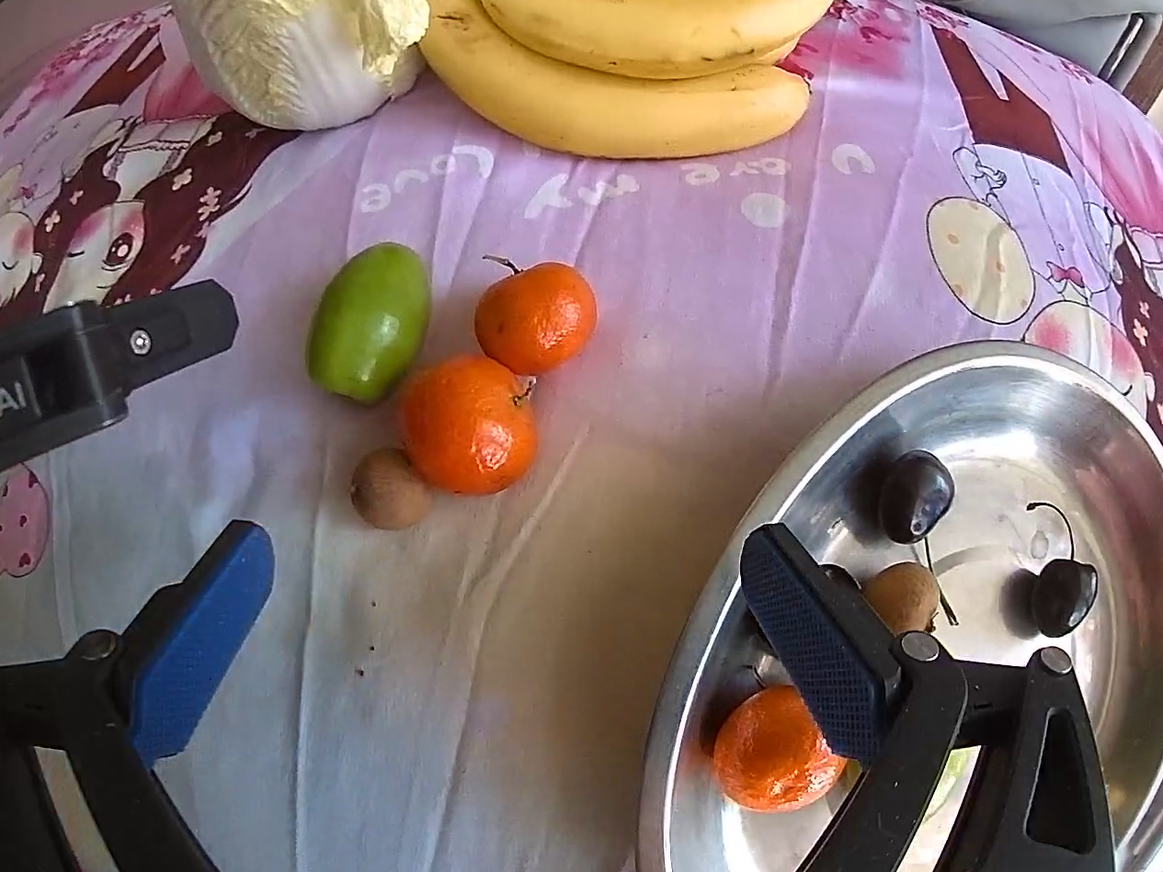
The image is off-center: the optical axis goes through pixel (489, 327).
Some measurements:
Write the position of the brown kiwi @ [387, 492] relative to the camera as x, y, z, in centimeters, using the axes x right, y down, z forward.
[-3.2, 3.7, 15.3]

